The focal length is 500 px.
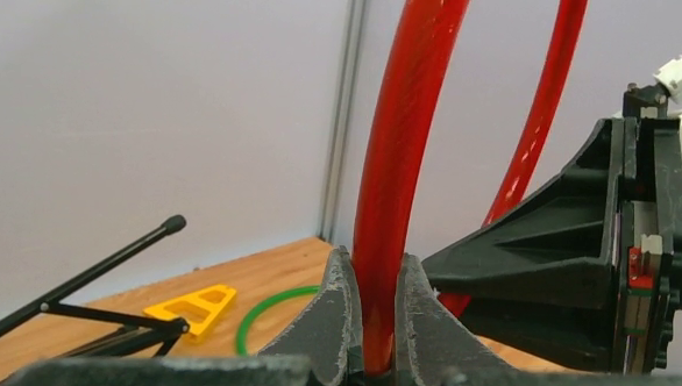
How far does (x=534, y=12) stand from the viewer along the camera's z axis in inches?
29.71

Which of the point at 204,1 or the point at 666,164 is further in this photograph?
the point at 204,1

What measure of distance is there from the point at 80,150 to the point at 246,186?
0.945 ft

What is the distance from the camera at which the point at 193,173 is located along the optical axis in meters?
0.828

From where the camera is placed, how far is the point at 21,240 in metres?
0.671

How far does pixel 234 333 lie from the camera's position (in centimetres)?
70.4

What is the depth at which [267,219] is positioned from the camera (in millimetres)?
975

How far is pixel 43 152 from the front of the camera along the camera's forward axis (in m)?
0.659

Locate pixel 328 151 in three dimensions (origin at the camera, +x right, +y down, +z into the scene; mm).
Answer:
(-22, -85, 1048)

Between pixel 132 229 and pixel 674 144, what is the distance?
735 mm

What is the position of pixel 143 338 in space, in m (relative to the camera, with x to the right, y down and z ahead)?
(-0.206, 0.154, 0.545)

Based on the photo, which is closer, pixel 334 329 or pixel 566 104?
pixel 334 329

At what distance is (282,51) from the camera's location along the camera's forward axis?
88.1 centimetres

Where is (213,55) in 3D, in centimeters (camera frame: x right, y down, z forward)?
(-19.1, -20.9, 78.9)

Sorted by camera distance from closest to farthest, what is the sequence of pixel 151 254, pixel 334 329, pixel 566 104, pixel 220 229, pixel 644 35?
pixel 334 329 → pixel 644 35 → pixel 566 104 → pixel 151 254 → pixel 220 229

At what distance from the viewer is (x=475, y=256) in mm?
209

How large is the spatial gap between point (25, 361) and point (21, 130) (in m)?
0.270

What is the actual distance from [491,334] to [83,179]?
645mm

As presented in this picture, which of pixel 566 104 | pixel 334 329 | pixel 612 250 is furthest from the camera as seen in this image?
pixel 566 104

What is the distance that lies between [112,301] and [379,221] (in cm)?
73.7

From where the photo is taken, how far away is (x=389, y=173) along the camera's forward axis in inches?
4.25

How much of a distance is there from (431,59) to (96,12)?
26.24 inches
